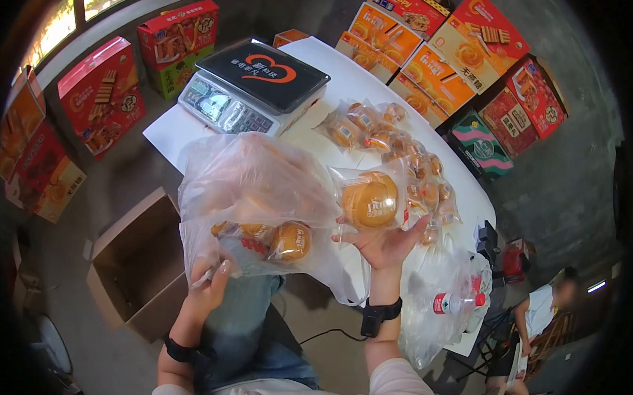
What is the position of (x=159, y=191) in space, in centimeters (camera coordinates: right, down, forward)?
(-56.8, -1.9, 60.5)

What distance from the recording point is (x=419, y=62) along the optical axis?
2.798 ft

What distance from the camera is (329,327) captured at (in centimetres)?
82.1

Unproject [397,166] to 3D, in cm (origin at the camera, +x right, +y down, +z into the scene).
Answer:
(24.8, -9.4, 60.4)

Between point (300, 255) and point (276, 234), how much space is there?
6.5 centimetres

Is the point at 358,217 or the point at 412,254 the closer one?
the point at 358,217

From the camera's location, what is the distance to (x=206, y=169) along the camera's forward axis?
33.8 cm

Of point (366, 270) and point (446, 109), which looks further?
point (446, 109)

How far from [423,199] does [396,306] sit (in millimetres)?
374

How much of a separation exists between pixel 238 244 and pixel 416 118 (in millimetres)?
974

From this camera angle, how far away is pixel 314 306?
2.644 ft

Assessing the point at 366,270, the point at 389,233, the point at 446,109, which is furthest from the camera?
the point at 446,109

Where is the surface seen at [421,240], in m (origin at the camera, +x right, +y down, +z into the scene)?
(0.317, 0.131, 0.567)

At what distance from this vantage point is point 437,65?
802 mm

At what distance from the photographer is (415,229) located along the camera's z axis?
0.928 feet

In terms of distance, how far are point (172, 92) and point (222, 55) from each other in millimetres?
796

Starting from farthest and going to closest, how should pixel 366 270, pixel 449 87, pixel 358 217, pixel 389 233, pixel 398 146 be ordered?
1. pixel 449 87
2. pixel 398 146
3. pixel 366 270
4. pixel 389 233
5. pixel 358 217

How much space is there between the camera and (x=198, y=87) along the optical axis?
0.457 metres

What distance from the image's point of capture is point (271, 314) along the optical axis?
0.389 metres

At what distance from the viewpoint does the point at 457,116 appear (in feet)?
3.274

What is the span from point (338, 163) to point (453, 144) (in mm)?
999

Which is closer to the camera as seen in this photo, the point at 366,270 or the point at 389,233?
the point at 389,233

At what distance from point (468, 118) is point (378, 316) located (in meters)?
1.211
